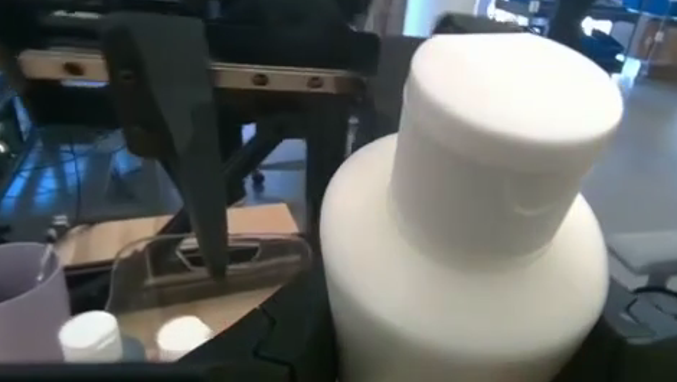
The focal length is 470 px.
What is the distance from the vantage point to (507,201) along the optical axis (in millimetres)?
59

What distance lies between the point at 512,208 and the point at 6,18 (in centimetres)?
15.8

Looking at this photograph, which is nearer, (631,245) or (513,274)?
(513,274)

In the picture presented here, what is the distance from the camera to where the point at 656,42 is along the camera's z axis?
4813mm

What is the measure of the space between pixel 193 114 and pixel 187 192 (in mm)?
24

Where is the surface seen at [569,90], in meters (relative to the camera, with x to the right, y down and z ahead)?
(0.031, -0.014, 0.060)

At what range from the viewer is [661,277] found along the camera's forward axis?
0.792 m

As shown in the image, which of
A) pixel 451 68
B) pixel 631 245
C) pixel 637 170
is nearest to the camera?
pixel 451 68

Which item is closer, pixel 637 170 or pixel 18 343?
pixel 18 343

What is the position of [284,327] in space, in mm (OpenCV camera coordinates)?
(-9, 22, 76)

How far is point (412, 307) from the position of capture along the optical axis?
69 millimetres

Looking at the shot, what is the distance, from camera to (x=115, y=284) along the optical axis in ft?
1.519

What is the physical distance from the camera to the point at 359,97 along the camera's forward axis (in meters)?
0.182

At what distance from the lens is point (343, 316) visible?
77 mm

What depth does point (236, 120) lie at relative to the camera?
198 millimetres

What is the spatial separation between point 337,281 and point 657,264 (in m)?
0.910

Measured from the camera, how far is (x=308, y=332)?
0.247ft

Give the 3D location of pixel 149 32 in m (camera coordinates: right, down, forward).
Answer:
(-0.054, -0.046, 0.138)

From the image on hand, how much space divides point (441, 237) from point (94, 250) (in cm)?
62.5

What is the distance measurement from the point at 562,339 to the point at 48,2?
160 millimetres

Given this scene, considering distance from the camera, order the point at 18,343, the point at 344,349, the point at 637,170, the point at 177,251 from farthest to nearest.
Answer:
the point at 637,170
the point at 177,251
the point at 18,343
the point at 344,349

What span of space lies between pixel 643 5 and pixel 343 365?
6.083 metres

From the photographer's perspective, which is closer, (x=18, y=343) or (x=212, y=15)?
(x=212, y=15)
